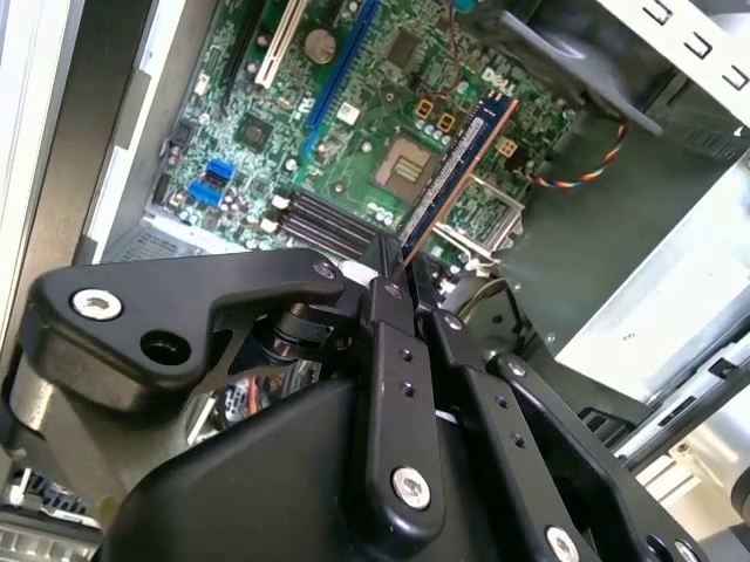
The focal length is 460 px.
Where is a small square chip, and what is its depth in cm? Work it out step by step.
Pixel: (253, 134)
Endpoints: (239, 126), (268, 140)
Apparent size = √((268 - 239)² + (140 - 126)²) = 32 px
Actual size ≈ 2.1 cm
Distance = focal length × actual size / apparent size = 460 × 2.1 / 32 = 30.2 cm
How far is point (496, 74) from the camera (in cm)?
31.9
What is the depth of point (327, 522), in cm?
6.0
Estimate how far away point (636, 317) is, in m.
0.25
